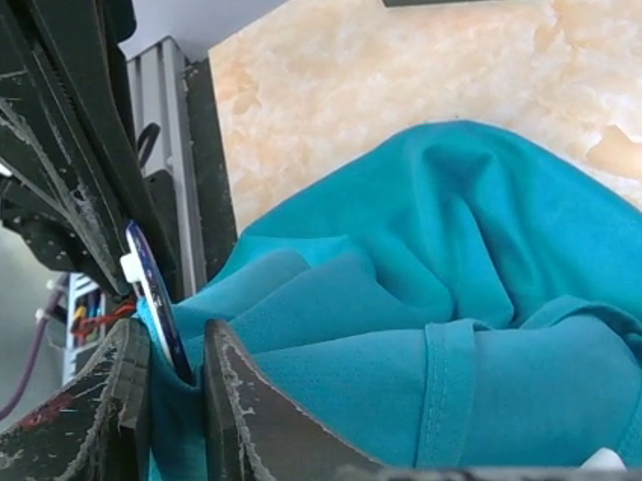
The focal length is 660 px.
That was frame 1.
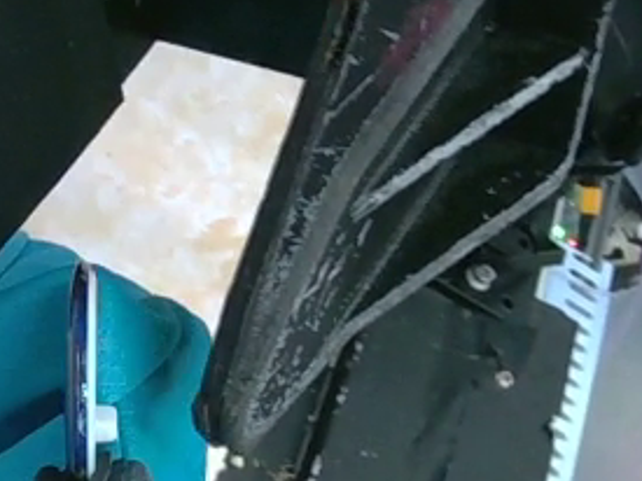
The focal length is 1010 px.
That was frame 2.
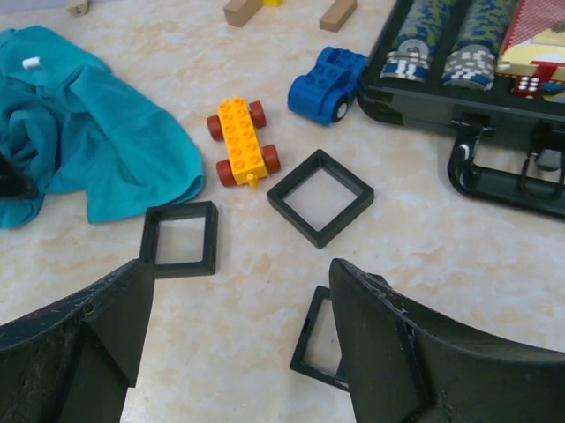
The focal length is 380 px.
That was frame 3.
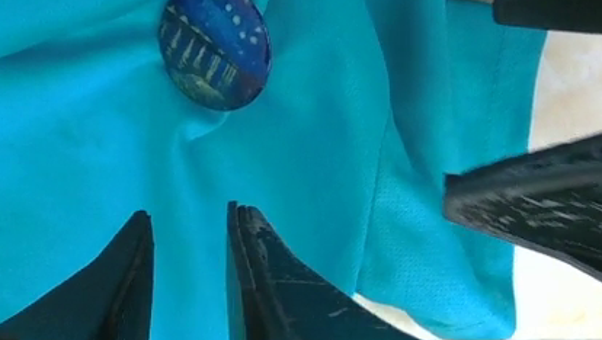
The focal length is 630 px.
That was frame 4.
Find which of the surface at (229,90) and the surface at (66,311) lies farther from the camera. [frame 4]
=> the surface at (229,90)
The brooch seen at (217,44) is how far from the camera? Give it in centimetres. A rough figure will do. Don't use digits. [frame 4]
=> nineteen centimetres
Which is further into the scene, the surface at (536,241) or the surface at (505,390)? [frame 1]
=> the surface at (536,241)
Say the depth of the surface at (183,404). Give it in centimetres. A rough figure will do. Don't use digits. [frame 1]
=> thirteen centimetres
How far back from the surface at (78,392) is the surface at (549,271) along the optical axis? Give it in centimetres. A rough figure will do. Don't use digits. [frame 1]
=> twenty-eight centimetres
